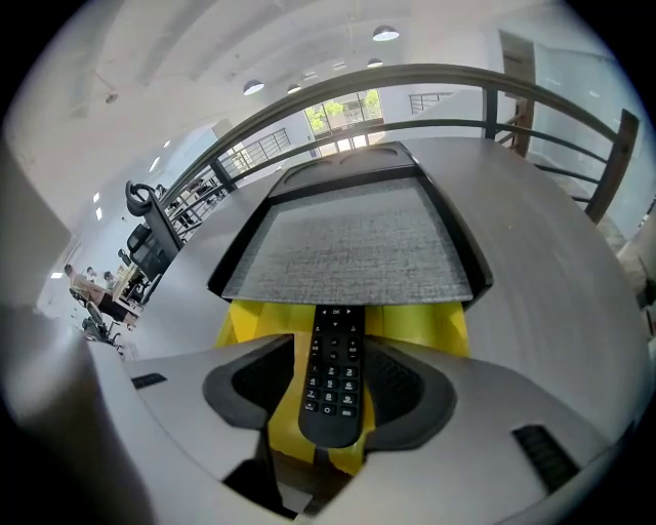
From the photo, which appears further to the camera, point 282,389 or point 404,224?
point 404,224

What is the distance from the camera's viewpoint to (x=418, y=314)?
0.374 feet

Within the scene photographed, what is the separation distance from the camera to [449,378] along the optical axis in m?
0.039

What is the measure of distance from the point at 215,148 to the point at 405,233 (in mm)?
991

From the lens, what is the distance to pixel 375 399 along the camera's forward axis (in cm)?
7.0

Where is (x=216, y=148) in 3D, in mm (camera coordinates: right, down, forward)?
(-570, -595, 594)

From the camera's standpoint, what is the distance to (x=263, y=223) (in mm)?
180

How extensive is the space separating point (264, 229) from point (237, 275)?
63 mm

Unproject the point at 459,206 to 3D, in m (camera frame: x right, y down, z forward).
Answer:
(0.194, -0.082, 0.178)

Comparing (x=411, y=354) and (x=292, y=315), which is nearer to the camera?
(x=411, y=354)

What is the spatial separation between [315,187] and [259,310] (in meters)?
0.158

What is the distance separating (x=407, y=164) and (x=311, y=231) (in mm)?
124

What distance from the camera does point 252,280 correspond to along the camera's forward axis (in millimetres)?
124

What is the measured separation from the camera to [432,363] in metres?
0.050

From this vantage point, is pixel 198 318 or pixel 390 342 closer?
pixel 390 342

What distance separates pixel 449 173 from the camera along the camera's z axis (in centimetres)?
23.3

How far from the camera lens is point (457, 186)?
205mm
